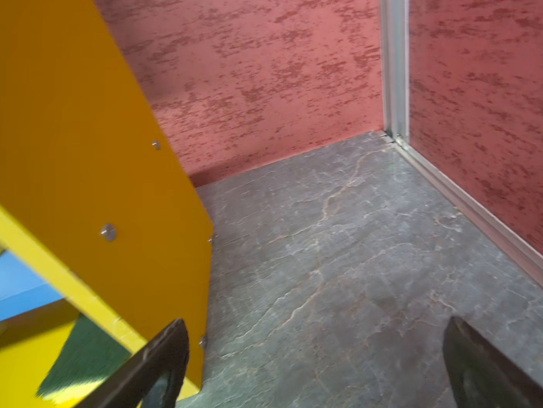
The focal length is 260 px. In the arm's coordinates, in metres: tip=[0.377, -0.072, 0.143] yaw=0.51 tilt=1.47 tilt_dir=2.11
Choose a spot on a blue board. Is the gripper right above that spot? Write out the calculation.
Blue board: at (14, 287)
Going straight down, the gripper lands: below the image
Offset right in the image ≈ -0.149 m
Offset up in the image ≈ 0.031 m
Image right, in the arm's axes = (cos(yaw), sin(yaw)) = (cos(0.51), sin(0.51)) = (0.873, 0.488)
Image up, in the arm's axes = (-sin(yaw), cos(yaw)) = (-0.488, 0.873)
Move = offset right · image right + offset up · image up = -0.149 · (0.873, 0.488) + 0.031 · (-0.488, 0.873) = (-0.145, -0.046) m
Goal = tip + move = (0.377, -0.072) + (-0.145, -0.046) = (0.232, -0.118) m
Length of the move = √((-0.145)² + (-0.046)²) = 0.152 m
Lined up (within 0.02 m)? 0.152 ≥ 0.02, so no
